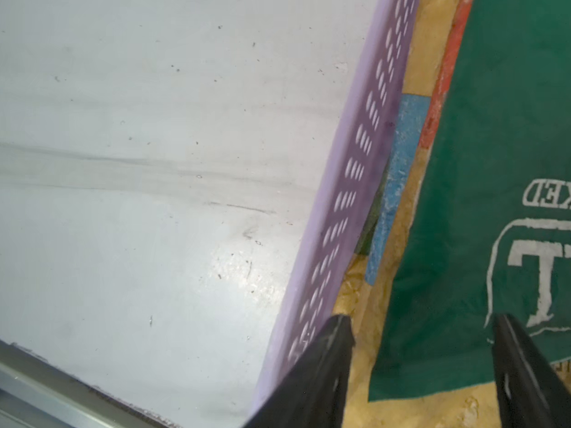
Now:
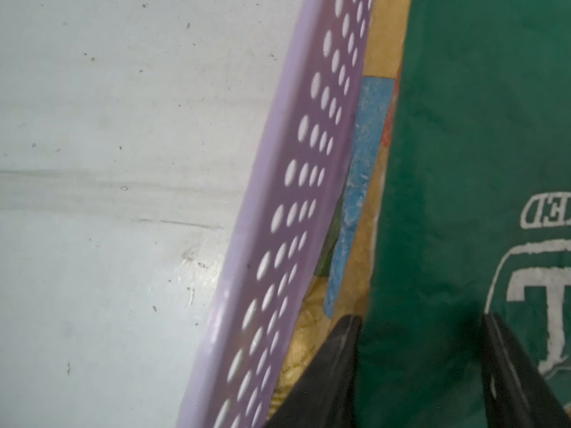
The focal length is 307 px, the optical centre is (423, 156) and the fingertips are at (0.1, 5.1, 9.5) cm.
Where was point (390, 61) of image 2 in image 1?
[426, 82]
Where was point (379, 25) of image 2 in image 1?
[418, 54]
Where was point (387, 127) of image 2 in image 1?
[427, 129]
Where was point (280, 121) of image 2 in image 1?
[348, 125]
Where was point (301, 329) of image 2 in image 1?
[342, 296]
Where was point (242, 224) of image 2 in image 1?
[320, 201]
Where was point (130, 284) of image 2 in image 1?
[201, 255]
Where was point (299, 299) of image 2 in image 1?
[340, 272]
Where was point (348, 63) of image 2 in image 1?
[387, 82]
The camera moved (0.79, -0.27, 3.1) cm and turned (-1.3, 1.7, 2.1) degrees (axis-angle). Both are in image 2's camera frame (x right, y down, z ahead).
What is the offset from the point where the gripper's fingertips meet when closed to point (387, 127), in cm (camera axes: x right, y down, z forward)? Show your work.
Match in image 1: (427, 129)
Lens distortion: small
Corrected for the turn = (427, 129) rotated by (1.3, -1.7, -2.1) degrees = (417, 122)
Parallax in x = 417 - 387 = 30 px
Pixels from centre = 417 - 423 = -6 px
Depth = (focal length × move right - pixels from centre × move ahead) / parallax = (307 × 0.79 - (-6) × 3.1) / 30 = (242.53 - (-18.6)) / 30 = 261.13 / 30 = 8.7 cm
Right of the camera = (x - centre x) × depth / focal length = (387 - 423) × 8.7 / 307 = -1.0 cm
Down from the camera = (y - centre y) × depth / focal length = (127 - 156) × 8.7 / 307 = -0.8 cm
Offset = (right, down, depth) - fingertips = (-1.0, -0.8, 8.7) - (0.1, 5.1, 9.5) = (-1.1, -5.9, -0.8) cm
Between the fingers? no
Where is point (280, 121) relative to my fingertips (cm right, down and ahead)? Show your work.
Match in image 1: (348, 125)
Lens distortion: small
Corrected for the turn = (348, 125) rotated by (1.3, -1.7, -2.1) degrees = (337, 121)
Parallax in x = 337 - 280 = 57 px
Pixels from centre = 337 - 423 = -86 px
Depth = (focal length × move right - pixels from centre × move ahead) / parallax = (307 × 0.79 - (-86) × 3.1) / 57 = (242.53 - (-266.6)) / 57 = 509.13 / 57 = 8.9 cm
Right of the camera = (x - centre x) × depth / focal length = (280 - 423) × 8.9 / 307 = -4.1 cm
Down from the camera = (y - centre y) × depth / focal length = (121 - 156) × 8.9 / 307 = -1.0 cm
Offset = (right, down, depth) - fingertips = (-4.1, -1.0, 8.9) - (0.1, 5.1, 9.5) = (-4.2, -6.1, -0.6) cm
Between the fingers? no
